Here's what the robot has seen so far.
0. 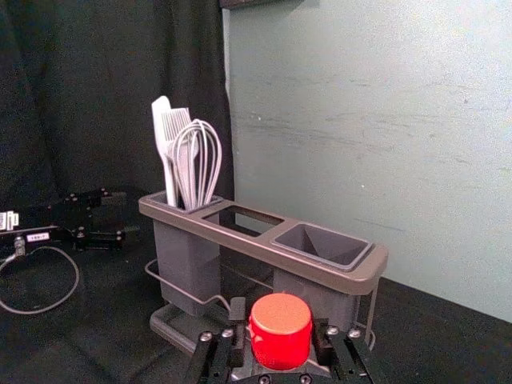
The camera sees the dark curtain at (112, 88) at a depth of 79.0 cm.
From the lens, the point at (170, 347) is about 34.6 cm away.
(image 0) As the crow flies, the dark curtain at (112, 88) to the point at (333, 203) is 63.9 cm.
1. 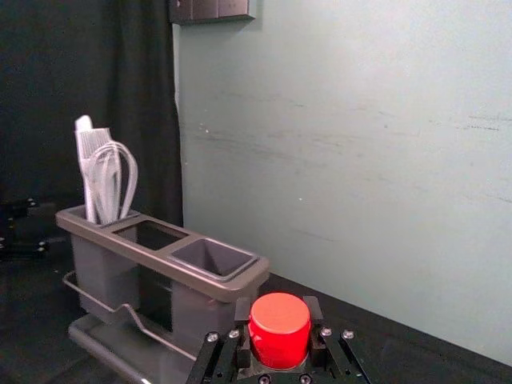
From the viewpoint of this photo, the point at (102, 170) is 33.1 cm away.
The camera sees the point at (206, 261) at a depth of 30.4 cm.
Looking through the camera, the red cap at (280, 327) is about 12.9 cm away.
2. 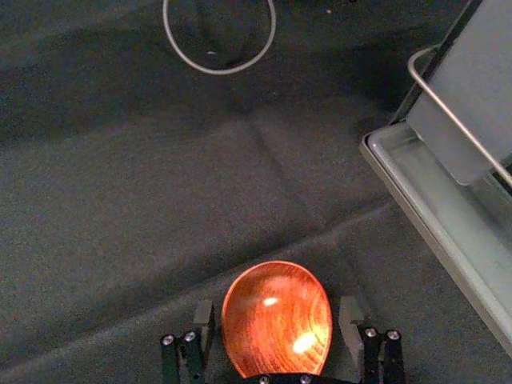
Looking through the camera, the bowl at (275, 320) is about 18.3 cm away.
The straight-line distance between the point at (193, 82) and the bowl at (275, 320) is 20.6 cm.
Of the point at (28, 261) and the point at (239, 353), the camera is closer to the point at (239, 353).
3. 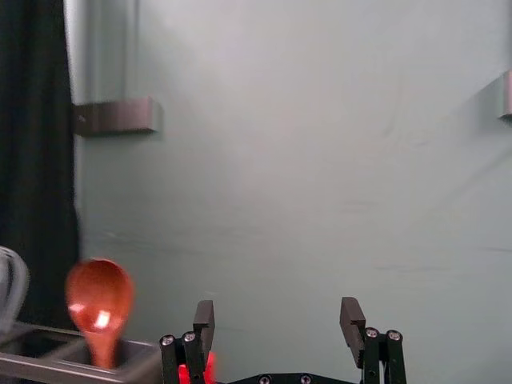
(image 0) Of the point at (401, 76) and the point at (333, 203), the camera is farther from the point at (333, 203).
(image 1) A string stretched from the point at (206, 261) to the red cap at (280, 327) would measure 18.5 cm.
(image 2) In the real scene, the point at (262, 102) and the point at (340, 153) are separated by 8.0 cm, point to point.
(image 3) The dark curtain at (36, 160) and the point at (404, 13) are 99.0 cm apart.
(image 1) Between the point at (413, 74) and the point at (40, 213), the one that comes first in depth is the point at (40, 213).
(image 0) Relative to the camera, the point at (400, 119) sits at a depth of 68.2 cm.
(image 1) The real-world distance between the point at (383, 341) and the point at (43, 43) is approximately 91.8 cm.
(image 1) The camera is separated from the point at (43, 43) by 73.1 cm.
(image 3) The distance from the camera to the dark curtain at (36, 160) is 85.0 cm.
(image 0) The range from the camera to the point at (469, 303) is 69.4 cm.
